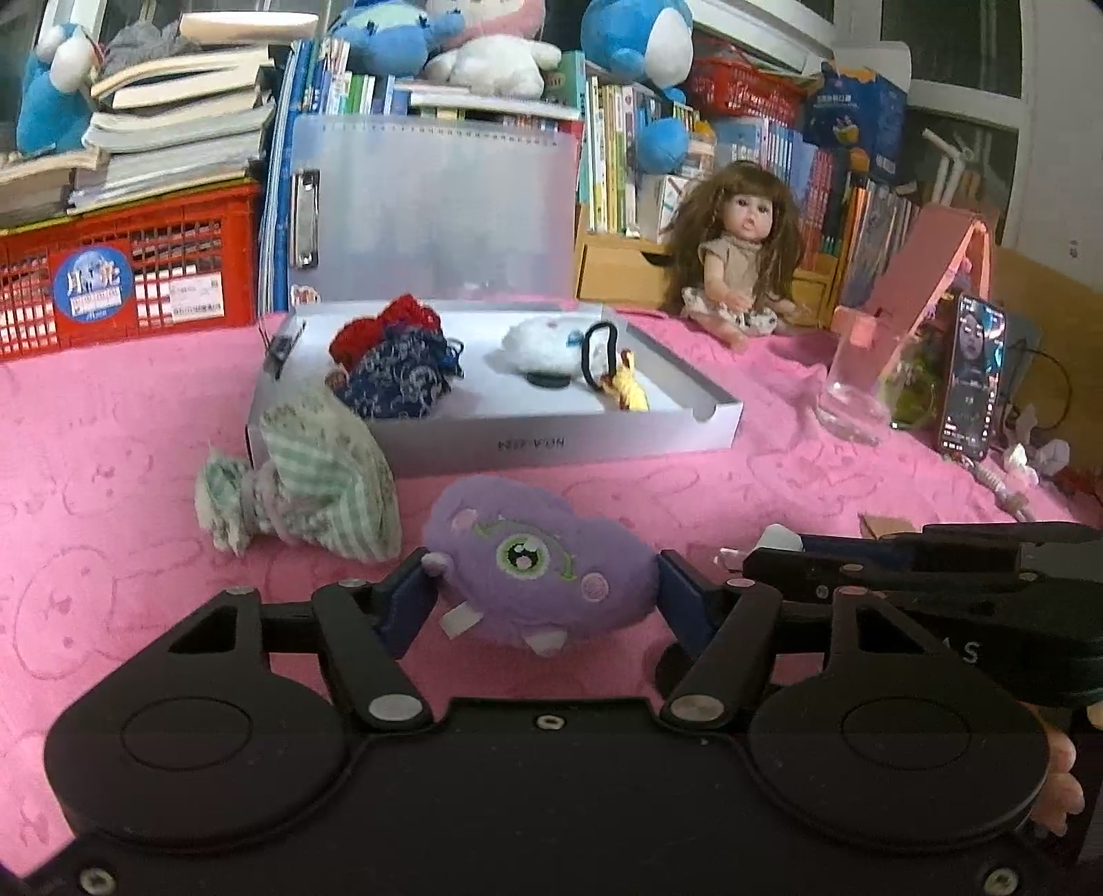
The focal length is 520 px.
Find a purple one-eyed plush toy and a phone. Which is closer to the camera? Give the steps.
Purple one-eyed plush toy: pixel (530, 573), depth ≈ 13.3 cm
Phone: pixel (974, 368), depth ≈ 38.0 cm
Depths: 13.3 < 38.0
Closer to the camera: purple one-eyed plush toy
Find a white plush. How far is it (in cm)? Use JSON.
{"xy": [496, 63], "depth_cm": 49.6}
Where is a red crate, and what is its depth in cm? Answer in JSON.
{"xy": [185, 253], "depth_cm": 38.5}
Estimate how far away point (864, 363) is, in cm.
42.2
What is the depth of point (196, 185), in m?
0.350
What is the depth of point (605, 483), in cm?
28.3
